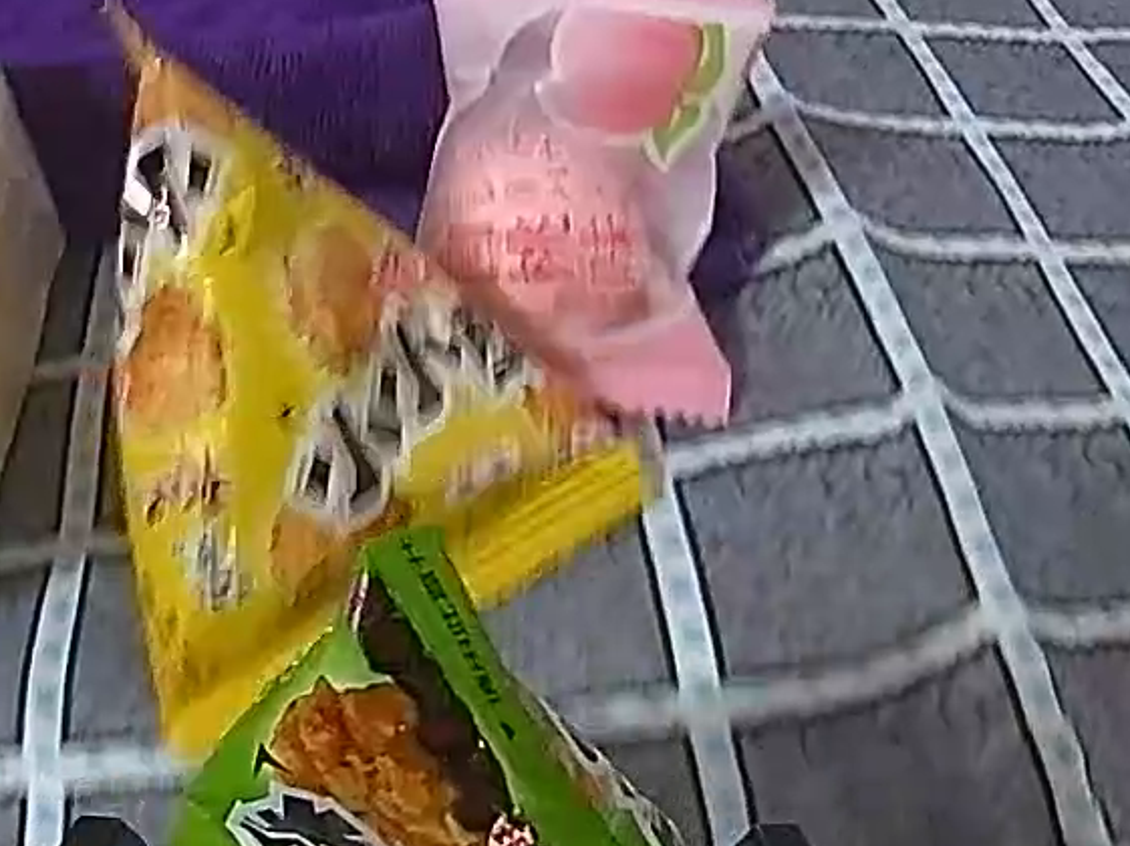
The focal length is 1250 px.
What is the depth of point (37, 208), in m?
0.205
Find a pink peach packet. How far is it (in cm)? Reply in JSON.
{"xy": [597, 83], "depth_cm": 17.4}
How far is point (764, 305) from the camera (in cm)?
19.0
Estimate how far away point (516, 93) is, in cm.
18.1
